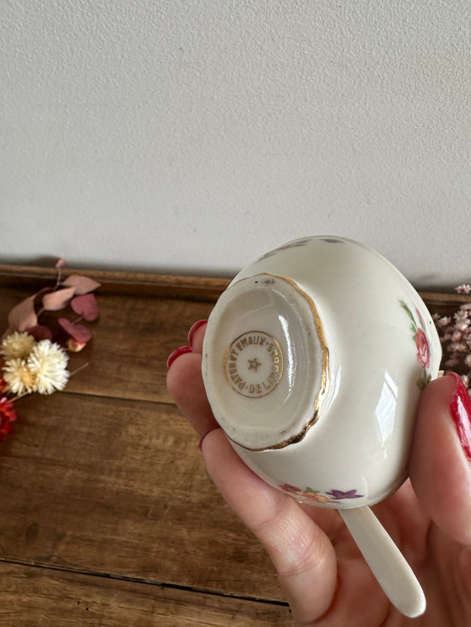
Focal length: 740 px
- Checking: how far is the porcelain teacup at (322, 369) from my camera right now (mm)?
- 172 mm
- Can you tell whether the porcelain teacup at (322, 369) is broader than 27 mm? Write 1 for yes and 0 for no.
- 1
